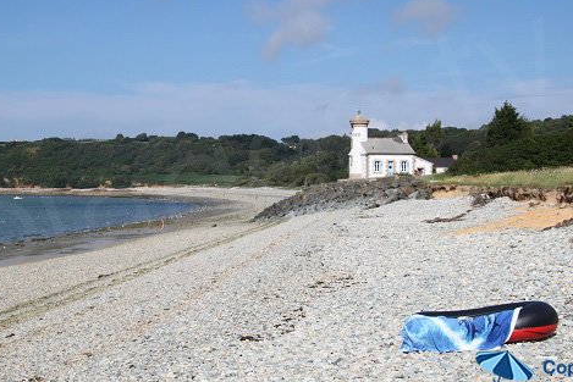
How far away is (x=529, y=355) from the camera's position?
7.12 metres

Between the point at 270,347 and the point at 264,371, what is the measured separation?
1049 millimetres

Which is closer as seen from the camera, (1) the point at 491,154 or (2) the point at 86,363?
(2) the point at 86,363

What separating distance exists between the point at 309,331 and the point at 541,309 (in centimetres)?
350

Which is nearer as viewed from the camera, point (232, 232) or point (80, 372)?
point (80, 372)

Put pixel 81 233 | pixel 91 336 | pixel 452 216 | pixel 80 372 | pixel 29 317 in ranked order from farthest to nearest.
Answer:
pixel 81 233 → pixel 452 216 → pixel 29 317 → pixel 91 336 → pixel 80 372

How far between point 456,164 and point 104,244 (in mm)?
24403

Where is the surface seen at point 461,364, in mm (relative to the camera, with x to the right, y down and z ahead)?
(1975, 1961, 7185)

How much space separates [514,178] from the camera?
30.6m

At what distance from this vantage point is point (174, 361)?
29.6ft

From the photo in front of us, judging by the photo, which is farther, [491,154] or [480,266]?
[491,154]

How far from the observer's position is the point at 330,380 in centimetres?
742

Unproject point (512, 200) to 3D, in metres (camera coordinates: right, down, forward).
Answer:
(8.35, 0.36, 23.39)

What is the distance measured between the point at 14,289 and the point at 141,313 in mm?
9483

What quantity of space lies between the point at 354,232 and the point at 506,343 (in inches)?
621

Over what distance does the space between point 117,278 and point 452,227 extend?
10901 millimetres

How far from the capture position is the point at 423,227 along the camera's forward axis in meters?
21.6

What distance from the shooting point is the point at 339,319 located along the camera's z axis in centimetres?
1020

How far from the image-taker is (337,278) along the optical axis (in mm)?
14260

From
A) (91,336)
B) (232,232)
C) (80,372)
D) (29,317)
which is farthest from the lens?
(232,232)

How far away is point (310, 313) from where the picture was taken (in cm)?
1099

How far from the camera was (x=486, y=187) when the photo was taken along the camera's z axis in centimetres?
3050

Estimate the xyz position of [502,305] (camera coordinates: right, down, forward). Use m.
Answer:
(2.75, 1.46, 8.08)
